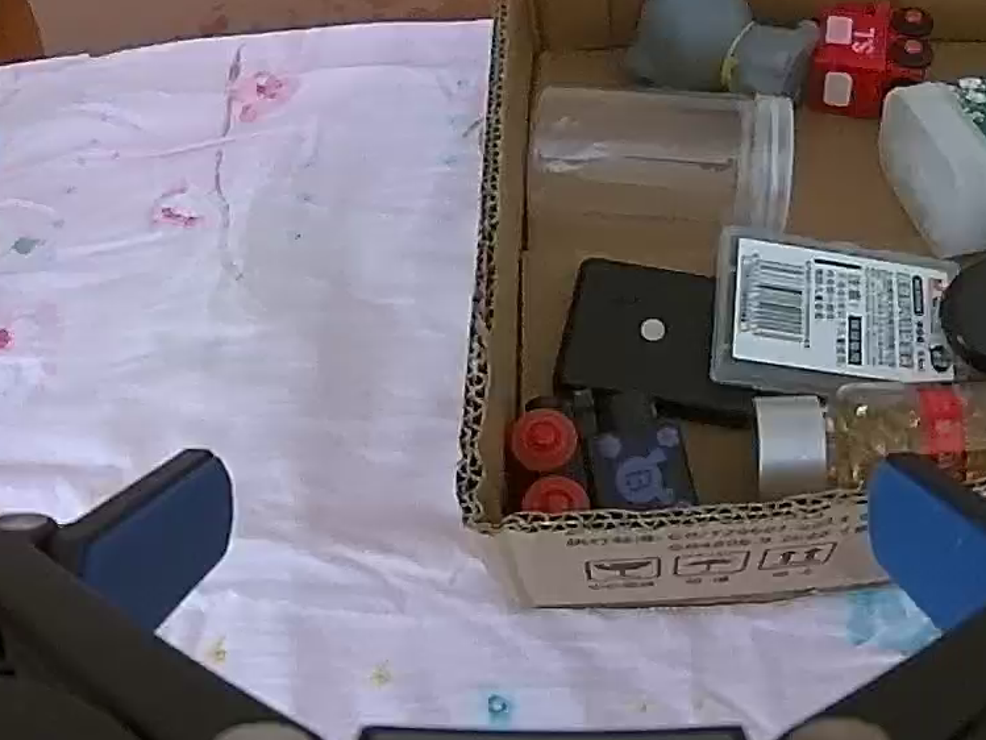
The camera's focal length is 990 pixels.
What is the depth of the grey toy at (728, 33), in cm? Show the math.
True size ≈ 6.8 cm
Edges: (642, 12), (810, 54)
Size in pixels = √((810 − 642)² + (54 − 12)²) = 173 px
Distance from the camera = focal length × true size / size in pixels = 990 × 6.8 / 173 = 38.9 cm
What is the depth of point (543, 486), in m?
0.275
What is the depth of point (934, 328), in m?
0.310
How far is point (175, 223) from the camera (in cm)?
39.3
